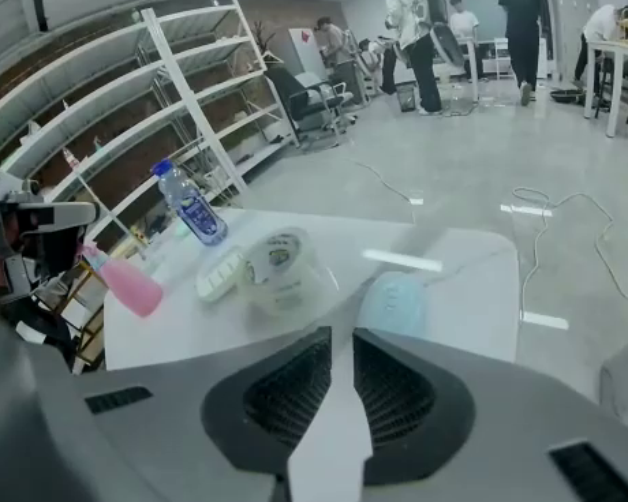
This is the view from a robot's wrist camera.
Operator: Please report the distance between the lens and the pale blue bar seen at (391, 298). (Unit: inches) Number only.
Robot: 7.1
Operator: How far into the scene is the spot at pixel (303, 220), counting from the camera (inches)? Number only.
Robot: 14.7
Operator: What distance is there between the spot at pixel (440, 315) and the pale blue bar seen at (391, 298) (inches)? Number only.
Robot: 2.0
